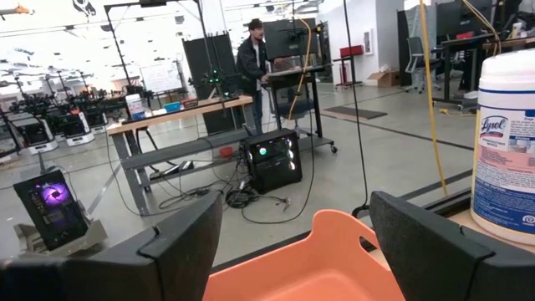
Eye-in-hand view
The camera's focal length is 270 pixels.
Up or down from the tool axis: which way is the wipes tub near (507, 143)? Move down.
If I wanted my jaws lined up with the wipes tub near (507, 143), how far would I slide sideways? Close to 21.7 cm to the right.
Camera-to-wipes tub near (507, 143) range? 25.6 cm or so.
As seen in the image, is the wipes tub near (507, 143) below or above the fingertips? In the image, the wipes tub near (507, 143) is above the fingertips.
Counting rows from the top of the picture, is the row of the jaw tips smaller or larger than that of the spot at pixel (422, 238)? The row number is smaller for the jaw tips.
